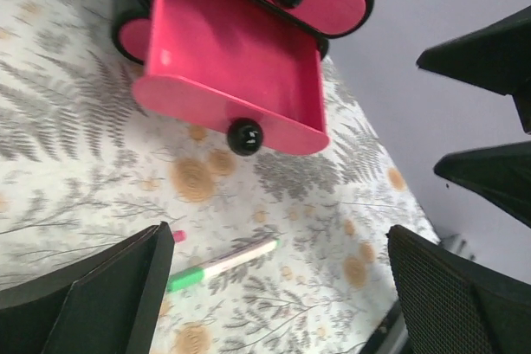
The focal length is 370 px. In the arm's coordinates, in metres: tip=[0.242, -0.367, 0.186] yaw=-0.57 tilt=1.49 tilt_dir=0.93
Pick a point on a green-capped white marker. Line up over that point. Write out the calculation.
Green-capped white marker: pixel (201, 273)
Where the gripper would land: (126, 314)
Gap right in the picture ≈ 0.048 m
Gap up in the picture ≈ 0.039 m
Picture right, in the arm's axes = (cos(yaw), sin(yaw)) = (cos(-0.57), sin(-0.57)) = (0.842, -0.540)
Picture up, in the arm's axes = (-sin(yaw), cos(yaw)) = (0.540, 0.842)
Move = gap right × picture right + gap up × picture up = 0.048 × (0.842, -0.540) + 0.039 × (0.540, 0.842) = (0.061, 0.007) m
Target = tip + move = (0.242, -0.367) + (0.061, 0.007) = (0.303, -0.360) m
Distance to move = √(0.061² + 0.007²) = 0.061 m
Lined up before the move (within 0.02 m)? 0.061 ≥ 0.02, so no
